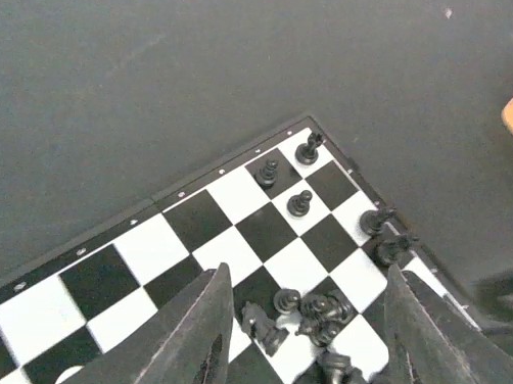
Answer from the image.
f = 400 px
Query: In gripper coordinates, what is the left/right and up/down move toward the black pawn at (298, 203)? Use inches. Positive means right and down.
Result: -0.4, 3.1
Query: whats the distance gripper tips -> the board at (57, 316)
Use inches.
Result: 7.0
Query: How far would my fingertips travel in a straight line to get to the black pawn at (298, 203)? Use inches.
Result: 7.0
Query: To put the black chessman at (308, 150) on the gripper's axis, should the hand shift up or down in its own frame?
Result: down
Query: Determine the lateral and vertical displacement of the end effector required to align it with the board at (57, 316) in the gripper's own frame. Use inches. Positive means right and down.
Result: -5.2, 3.7
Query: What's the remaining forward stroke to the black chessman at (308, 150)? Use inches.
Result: 7.6
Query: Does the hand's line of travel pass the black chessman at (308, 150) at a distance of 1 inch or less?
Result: no
